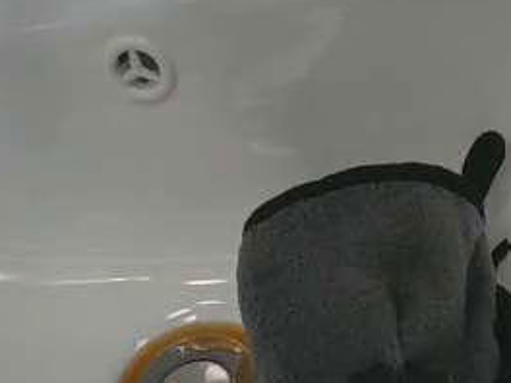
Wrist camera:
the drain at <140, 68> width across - 2.9 centimeters
